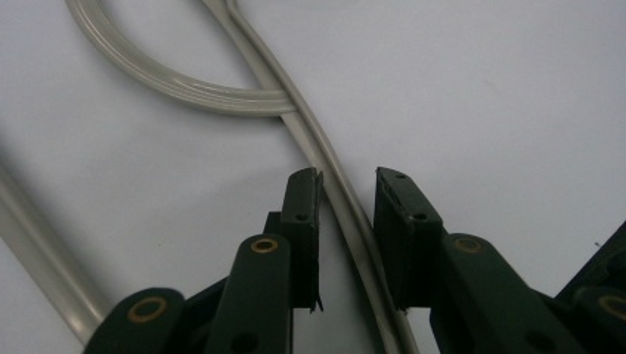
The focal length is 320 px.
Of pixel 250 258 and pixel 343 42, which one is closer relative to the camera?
pixel 250 258

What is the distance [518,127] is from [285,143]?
8.2cm

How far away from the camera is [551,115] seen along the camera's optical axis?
11.5cm

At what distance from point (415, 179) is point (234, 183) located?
0.056 meters

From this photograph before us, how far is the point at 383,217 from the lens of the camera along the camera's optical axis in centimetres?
8.8

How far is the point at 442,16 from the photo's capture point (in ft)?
0.405

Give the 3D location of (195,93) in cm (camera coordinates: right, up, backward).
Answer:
(-3.6, 2.5, -9.7)

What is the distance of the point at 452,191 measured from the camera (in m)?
0.101

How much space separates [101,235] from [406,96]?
101 mm

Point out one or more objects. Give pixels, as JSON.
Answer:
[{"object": "hanger", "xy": [325, 157]}]

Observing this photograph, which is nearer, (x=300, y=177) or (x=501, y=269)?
(x=501, y=269)

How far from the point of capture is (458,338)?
63 mm

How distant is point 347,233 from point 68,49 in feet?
0.338

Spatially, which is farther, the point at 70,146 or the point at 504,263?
the point at 70,146

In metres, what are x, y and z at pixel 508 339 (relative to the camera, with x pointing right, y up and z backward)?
(0.028, -0.024, -0.046)

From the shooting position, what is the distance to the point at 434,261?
72 millimetres

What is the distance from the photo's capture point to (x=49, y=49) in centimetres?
9.8

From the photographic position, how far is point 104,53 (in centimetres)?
9.7
